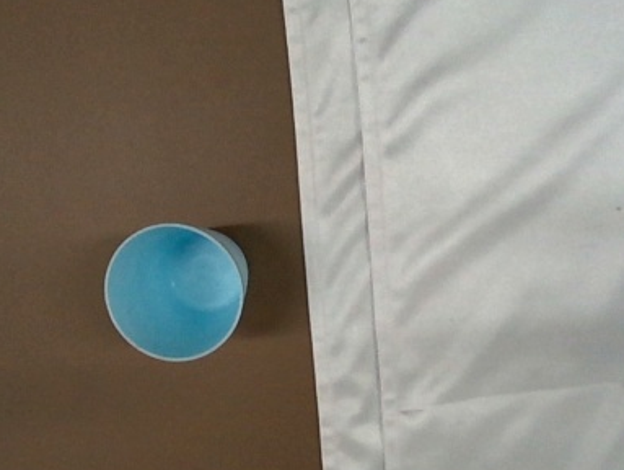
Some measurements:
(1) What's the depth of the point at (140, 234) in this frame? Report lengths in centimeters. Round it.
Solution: Around 35 cm.
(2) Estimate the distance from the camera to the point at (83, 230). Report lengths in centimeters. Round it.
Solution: Around 43 cm.
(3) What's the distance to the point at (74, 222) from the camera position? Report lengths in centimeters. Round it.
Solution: Around 43 cm.
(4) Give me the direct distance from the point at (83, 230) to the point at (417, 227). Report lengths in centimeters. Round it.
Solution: Around 22 cm.
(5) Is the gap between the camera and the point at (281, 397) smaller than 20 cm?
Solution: No.
